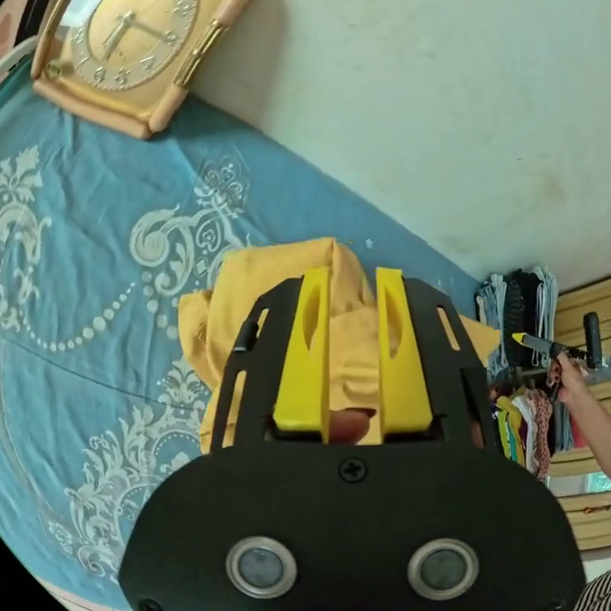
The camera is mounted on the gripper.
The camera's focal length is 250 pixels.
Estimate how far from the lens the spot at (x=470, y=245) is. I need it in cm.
116.1
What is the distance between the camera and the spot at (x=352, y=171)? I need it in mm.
840
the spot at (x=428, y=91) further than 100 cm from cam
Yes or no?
no
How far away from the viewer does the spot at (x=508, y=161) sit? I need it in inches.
24.6
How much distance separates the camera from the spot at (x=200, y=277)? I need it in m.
0.553
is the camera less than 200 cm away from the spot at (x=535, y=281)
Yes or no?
yes
